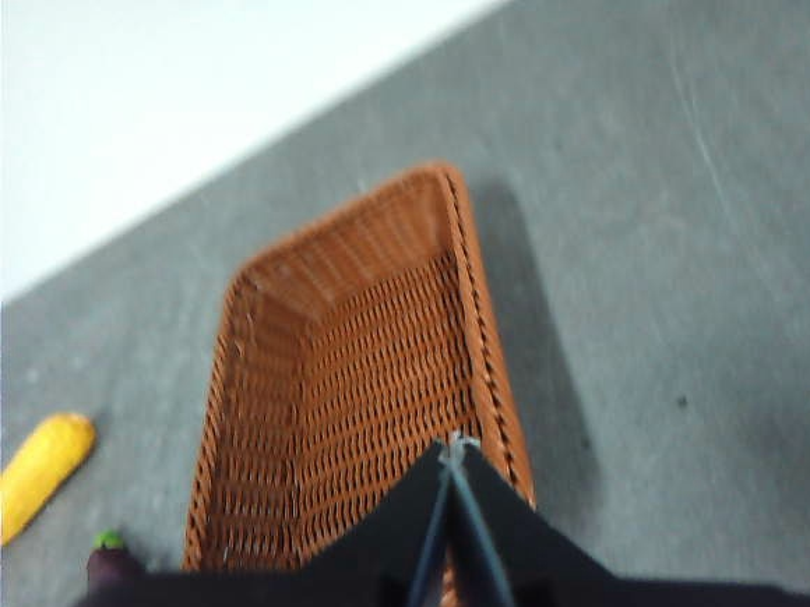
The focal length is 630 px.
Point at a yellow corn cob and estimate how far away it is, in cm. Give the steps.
Pixel: (57, 447)
Edges: (15, 455), (54, 489)
Apparent size = √((54 - 15)² + (489 - 455)²) = 52 px
Actual size ≈ 4.1 cm
Distance from the camera = focal length × actual size / apparent size = 630 × 4.1 / 52 = 49.7 cm
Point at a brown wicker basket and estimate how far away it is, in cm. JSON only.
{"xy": [358, 352], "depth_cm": 42.8}
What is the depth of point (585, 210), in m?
0.413
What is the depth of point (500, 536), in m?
0.089
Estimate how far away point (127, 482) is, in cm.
48.5
